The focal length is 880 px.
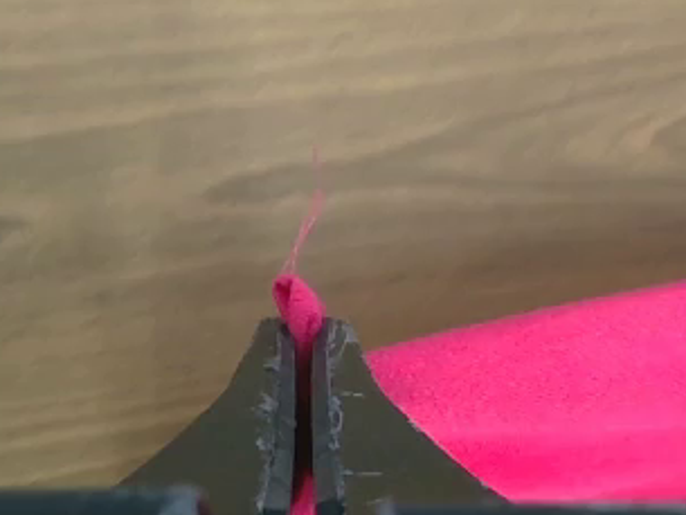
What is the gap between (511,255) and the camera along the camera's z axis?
25.1cm

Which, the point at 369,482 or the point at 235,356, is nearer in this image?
the point at 369,482

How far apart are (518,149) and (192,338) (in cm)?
10.8

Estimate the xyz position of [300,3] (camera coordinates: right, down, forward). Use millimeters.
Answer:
(-13, -74, 250)

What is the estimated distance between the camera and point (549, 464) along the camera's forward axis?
9.22 inches

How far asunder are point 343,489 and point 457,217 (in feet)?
0.578

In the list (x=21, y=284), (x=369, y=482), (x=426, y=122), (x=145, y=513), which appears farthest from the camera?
(x=426, y=122)

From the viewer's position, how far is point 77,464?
221mm

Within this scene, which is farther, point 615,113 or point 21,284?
point 615,113

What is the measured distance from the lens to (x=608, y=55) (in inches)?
10.47

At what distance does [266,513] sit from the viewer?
0.236 ft

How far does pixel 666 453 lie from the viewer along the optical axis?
0.240 m

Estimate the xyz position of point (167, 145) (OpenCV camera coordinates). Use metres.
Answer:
(-0.048, -0.031, 0.237)

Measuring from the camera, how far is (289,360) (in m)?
0.122

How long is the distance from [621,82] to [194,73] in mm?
128

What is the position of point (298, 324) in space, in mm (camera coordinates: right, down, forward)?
(-7, 10, 137)

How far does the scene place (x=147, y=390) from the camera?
22.6cm

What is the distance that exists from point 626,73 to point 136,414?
0.174m

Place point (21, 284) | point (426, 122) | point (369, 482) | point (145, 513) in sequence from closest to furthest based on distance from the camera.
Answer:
point (145, 513)
point (369, 482)
point (21, 284)
point (426, 122)

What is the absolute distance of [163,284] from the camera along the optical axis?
231mm

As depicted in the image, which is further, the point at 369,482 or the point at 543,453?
the point at 543,453

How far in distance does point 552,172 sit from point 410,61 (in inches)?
2.06
